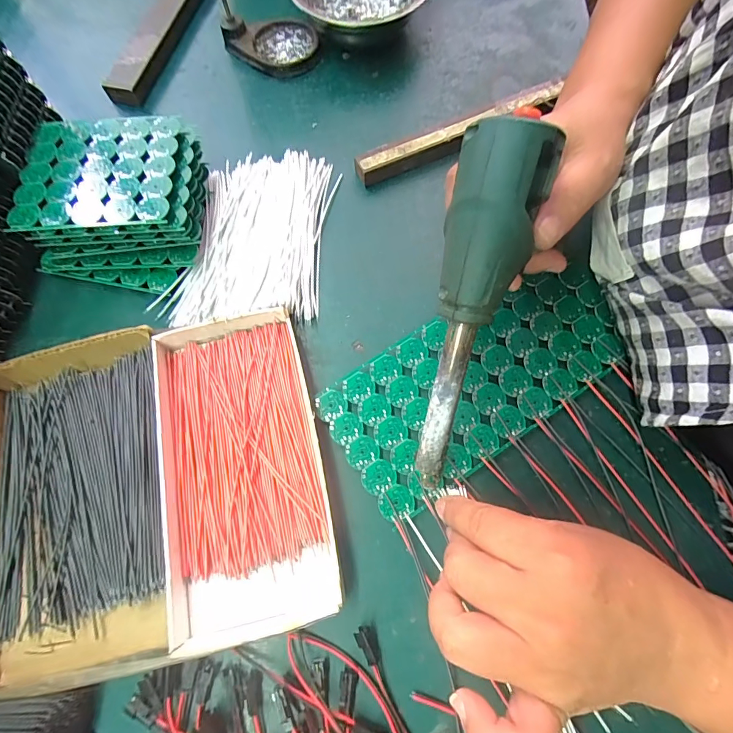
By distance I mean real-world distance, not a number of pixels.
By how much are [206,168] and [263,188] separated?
4.8 centimetres

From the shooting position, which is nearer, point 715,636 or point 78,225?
point 715,636

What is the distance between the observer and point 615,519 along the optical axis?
9.39 inches

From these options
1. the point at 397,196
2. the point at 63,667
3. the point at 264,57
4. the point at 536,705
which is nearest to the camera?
the point at 536,705

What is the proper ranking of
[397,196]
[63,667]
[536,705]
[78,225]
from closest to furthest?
1. [536,705]
2. [63,667]
3. [78,225]
4. [397,196]

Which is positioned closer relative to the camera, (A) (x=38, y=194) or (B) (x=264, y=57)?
(A) (x=38, y=194)

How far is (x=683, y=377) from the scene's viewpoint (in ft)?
0.652

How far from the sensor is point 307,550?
0.750 ft

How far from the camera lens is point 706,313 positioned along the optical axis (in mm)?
183

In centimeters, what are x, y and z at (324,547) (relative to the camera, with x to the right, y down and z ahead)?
(-2.4, 10.4, 22.7)

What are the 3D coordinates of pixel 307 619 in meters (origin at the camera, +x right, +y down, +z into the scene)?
(-0.031, 0.133, 0.207)

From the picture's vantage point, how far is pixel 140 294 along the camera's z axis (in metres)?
0.301

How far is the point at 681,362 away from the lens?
19.9 cm

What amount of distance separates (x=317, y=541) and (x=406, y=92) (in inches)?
14.82

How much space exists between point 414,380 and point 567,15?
39.4cm

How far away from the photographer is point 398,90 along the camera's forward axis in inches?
14.19

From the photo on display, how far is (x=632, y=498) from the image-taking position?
0.243 m

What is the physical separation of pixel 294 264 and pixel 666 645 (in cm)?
29.6

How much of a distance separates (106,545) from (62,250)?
0.208 meters

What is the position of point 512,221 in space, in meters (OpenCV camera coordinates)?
(0.063, -0.062, 0.172)

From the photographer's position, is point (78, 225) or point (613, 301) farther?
point (78, 225)

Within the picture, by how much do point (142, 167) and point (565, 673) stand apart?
37.7 centimetres

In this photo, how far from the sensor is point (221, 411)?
25.9 cm
